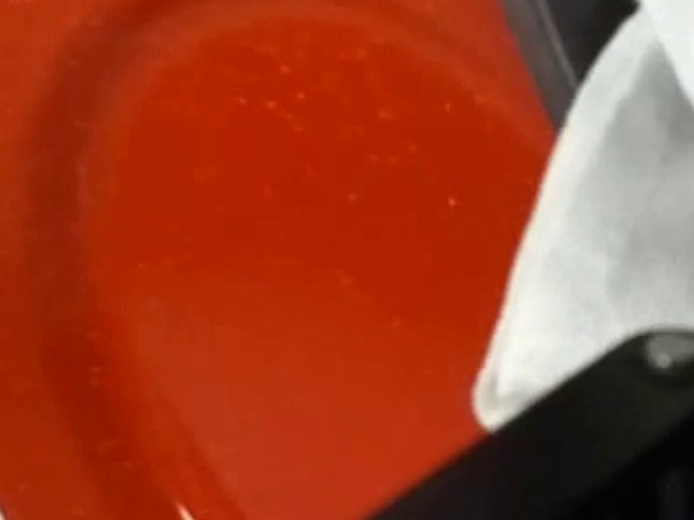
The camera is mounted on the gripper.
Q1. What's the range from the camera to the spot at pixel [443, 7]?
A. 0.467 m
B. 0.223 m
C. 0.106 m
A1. B.

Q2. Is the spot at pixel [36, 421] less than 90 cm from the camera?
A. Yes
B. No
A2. A.

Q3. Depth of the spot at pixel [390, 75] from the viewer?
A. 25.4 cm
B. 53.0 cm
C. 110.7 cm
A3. A.

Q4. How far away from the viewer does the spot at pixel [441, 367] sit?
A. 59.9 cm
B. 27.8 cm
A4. B.

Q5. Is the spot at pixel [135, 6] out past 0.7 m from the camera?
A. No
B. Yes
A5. A.

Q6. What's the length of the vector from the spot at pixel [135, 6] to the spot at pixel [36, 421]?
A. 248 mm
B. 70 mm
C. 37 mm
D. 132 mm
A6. D.

